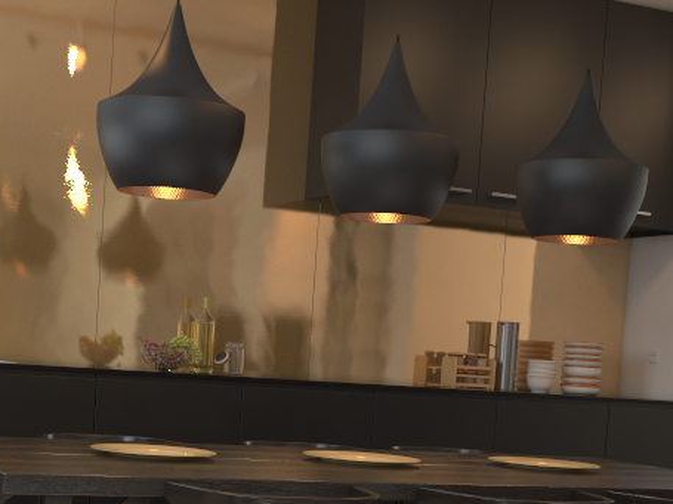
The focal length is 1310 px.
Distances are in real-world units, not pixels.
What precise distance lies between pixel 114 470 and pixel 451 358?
3.57 meters

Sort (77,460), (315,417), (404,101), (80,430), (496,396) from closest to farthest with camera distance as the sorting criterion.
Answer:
1. (77,460)
2. (404,101)
3. (80,430)
4. (315,417)
5. (496,396)

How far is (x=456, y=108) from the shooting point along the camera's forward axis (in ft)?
20.2

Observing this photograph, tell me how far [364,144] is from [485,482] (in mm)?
1022

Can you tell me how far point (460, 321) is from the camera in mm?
6696

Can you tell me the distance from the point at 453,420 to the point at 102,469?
2943mm

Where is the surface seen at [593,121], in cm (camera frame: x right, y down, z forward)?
(80, -40, 427)

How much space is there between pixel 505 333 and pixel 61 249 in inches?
89.6

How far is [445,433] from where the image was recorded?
5803mm

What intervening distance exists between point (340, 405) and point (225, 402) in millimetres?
535

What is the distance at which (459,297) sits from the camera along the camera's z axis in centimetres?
670

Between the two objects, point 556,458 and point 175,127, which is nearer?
point 175,127

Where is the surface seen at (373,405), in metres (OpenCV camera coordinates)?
(0.16, 0.66, 5.64)

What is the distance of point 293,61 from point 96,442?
9.31 feet

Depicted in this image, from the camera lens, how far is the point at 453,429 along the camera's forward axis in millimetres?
5822

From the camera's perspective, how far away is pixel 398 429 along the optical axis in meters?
5.69

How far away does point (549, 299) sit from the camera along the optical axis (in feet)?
22.8

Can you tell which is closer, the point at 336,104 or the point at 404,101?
the point at 404,101

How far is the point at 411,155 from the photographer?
12.5ft

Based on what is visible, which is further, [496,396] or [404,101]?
[496,396]

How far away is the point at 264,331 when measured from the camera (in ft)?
20.3

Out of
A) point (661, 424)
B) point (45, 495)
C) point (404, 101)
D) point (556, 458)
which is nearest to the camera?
point (45, 495)

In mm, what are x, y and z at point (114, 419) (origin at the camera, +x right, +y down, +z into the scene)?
(-875, 655, 5091)
